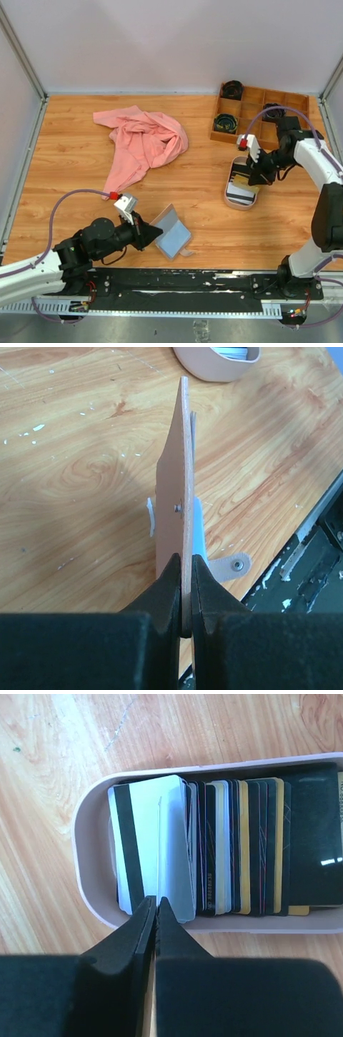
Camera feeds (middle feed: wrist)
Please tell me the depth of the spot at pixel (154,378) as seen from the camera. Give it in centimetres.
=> That's 30.9 centimetres.
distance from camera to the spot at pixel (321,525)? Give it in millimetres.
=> I'd estimate 382 millimetres.
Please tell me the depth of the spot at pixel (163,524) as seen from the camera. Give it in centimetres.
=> The camera is 16.0 centimetres from the spot at pixel (163,524).
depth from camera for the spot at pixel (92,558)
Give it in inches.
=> It's roughly 8.8 inches from the lens.
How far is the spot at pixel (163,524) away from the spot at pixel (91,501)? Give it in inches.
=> The distance is about 3.8 inches.
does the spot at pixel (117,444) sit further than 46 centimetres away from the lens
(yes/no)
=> no
